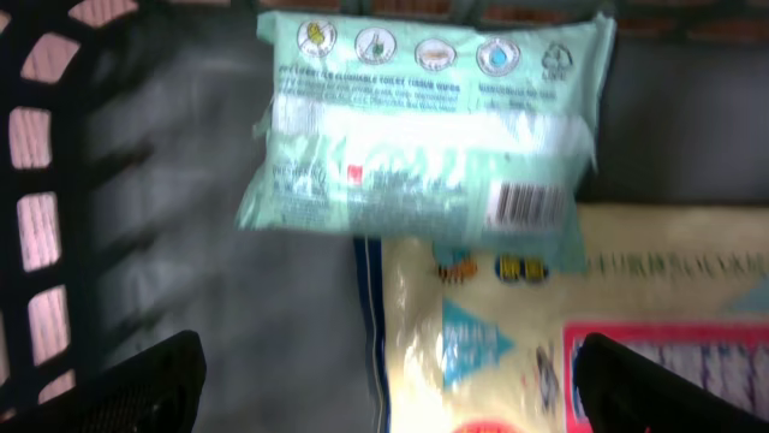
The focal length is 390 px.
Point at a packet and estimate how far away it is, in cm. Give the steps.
Pixel: (430, 124)
Endpoints: (273, 102), (594, 144)
Size in the image = √((594 - 273)² + (144 - 102)²) = 324 px
Real size ≈ 10.4 cm
Depth = focal length × real size / size in the image = 390 × 10.4 / 324 = 12.5 cm
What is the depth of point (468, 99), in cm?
12.0
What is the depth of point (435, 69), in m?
0.120
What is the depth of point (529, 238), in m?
0.130
